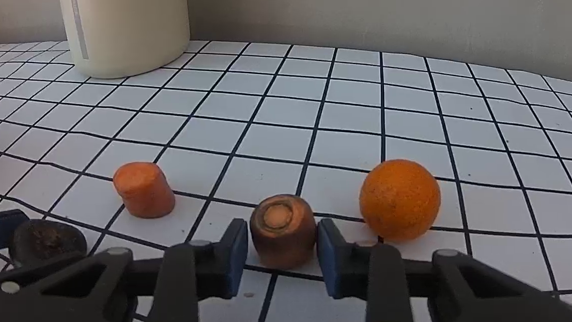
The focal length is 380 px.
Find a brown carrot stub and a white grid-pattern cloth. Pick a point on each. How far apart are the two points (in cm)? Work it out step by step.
Brown carrot stub: at (141, 184), depth ≈ 18.0 cm
White grid-pattern cloth: at (566, 184), depth ≈ 20.1 cm
Difference across the image ≈ 26.4 cm
Depth difference = 20.1 - 18.0 = 2.1 cm
Total distance = √(difference across the image² + depth difference²) = √(26.4² + 2.1²) = 26.5 cm
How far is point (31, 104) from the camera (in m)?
0.30
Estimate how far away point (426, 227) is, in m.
0.16
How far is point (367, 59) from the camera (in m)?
0.36
